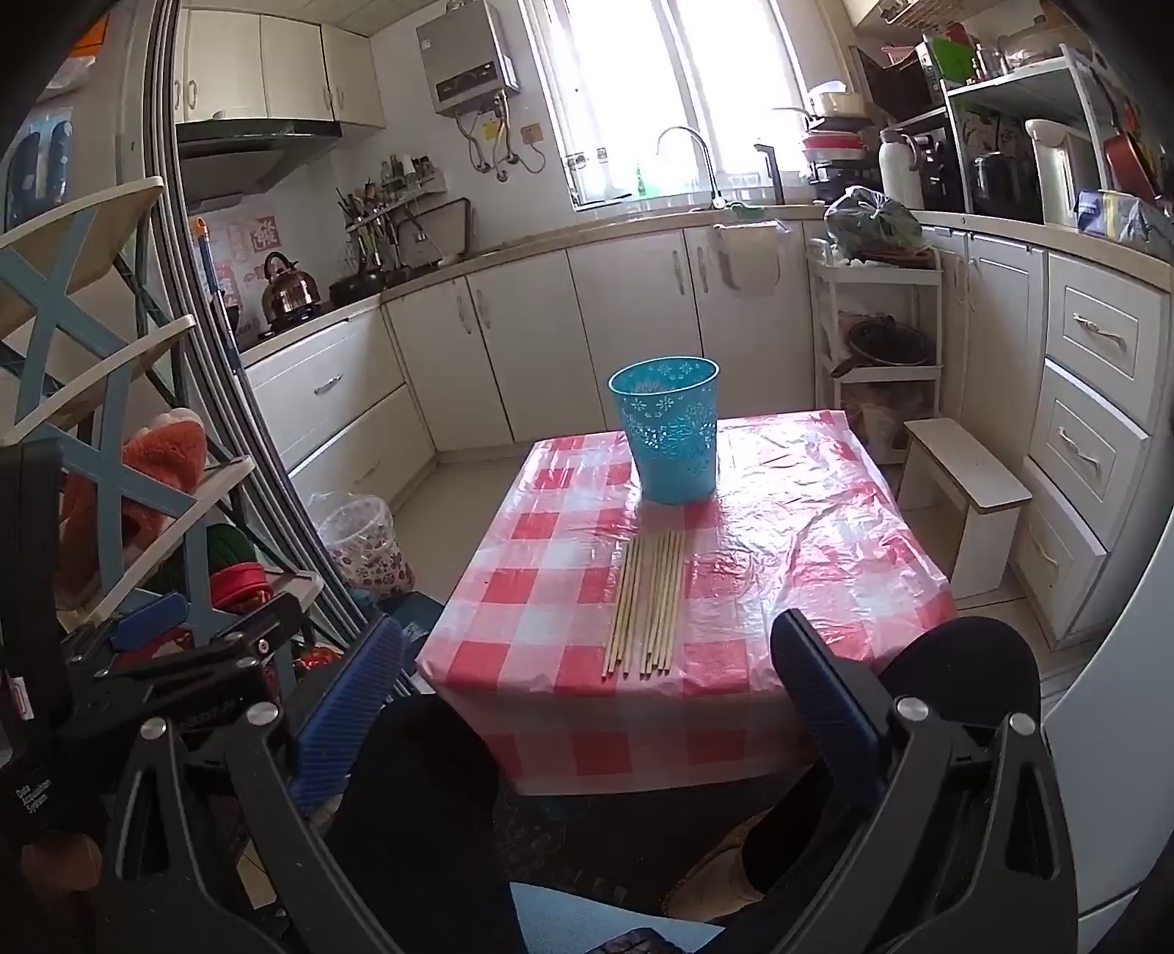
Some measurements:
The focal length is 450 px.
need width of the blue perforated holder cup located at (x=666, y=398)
11.0 cm
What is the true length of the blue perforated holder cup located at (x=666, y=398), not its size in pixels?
19.5 cm
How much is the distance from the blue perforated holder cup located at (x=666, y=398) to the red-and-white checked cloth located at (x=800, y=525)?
21.0 cm
